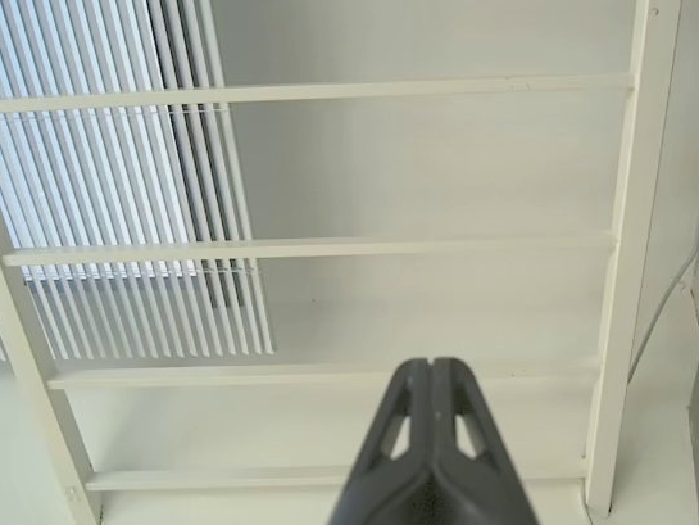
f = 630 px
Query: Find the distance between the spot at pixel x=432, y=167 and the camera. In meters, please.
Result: 1.020 meters
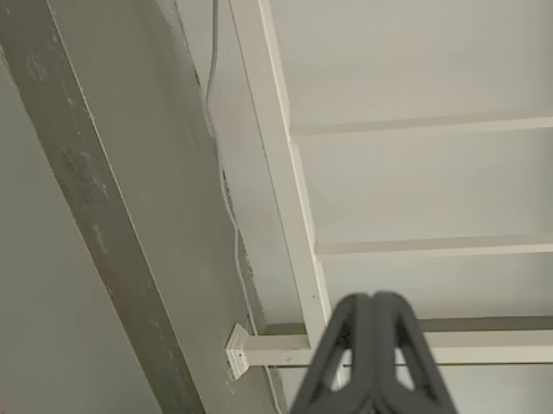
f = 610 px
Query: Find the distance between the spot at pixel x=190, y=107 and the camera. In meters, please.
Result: 0.982 meters
